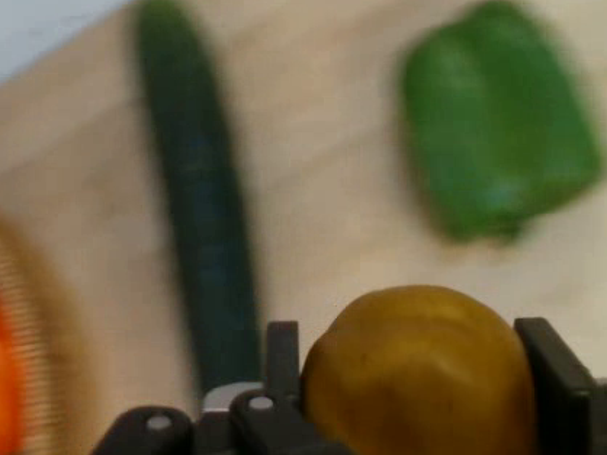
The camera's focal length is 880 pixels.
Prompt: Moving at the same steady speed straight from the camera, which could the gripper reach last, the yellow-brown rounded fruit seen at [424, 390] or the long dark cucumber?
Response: the long dark cucumber

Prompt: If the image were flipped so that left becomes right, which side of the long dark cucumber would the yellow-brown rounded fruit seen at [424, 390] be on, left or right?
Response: left

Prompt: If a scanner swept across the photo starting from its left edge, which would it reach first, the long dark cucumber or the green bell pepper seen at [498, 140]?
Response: the long dark cucumber

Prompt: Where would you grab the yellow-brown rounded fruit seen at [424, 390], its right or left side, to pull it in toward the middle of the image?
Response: left

